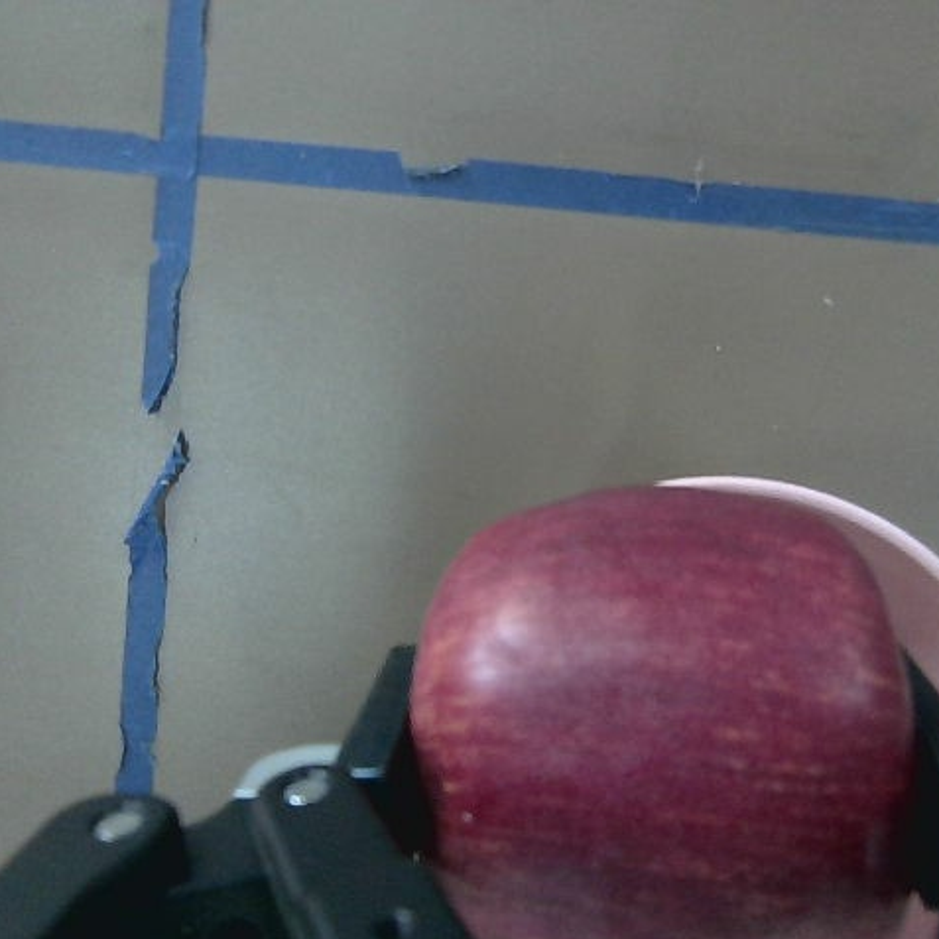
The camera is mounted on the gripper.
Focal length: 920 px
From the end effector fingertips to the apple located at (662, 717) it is 1.8 inches.
